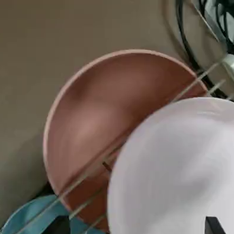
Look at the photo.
Counting only the direction the gripper points, the pink plate at [203, 189] is ahead of the jaw tips by 6.4 cm.
The sideways and vertical offset from the gripper's axis to the pink plate at [203, 189] is 5.7 cm to the right and 0.0 cm up.
